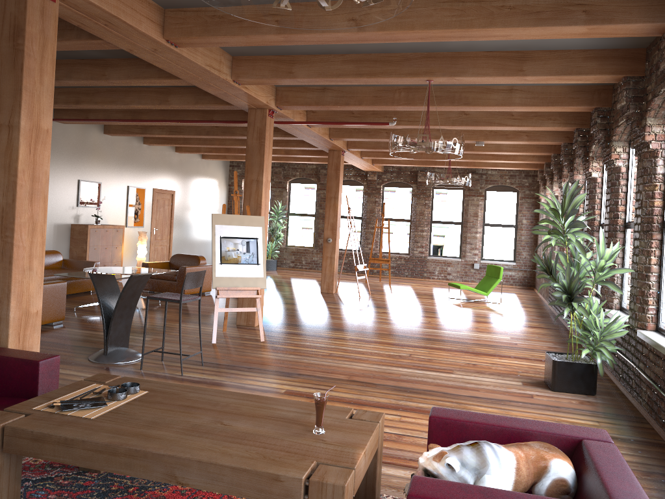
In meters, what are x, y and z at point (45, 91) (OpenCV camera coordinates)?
(-2.02, -0.92, 4.04)

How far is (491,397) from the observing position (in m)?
5.32

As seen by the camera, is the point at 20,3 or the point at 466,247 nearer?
the point at 20,3

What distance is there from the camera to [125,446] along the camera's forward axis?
2.42 m

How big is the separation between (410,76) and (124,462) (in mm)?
4819

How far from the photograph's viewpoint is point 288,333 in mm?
7783

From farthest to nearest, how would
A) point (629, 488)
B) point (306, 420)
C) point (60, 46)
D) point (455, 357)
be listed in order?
point (455, 357) → point (60, 46) → point (306, 420) → point (629, 488)

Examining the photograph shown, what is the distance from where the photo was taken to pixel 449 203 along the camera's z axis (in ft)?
54.8

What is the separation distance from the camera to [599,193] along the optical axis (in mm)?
8242

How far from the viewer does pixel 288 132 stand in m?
10.2

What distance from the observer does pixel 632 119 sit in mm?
5601

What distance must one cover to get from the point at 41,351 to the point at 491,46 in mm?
5648

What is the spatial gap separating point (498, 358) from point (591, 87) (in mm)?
3503

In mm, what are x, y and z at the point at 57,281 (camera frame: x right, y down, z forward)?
(-3577, 764, 7482)

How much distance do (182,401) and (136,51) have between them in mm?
3781

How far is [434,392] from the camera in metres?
5.41

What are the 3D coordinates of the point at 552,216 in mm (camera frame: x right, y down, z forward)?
(2199, -69, 5754)

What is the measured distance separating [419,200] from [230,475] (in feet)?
48.6

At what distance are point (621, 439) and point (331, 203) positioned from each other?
855 centimetres

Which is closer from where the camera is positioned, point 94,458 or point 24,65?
point 94,458

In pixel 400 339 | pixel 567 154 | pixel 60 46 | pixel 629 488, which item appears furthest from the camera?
pixel 567 154

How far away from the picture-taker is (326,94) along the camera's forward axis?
25.9ft

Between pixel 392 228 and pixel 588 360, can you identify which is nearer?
pixel 588 360
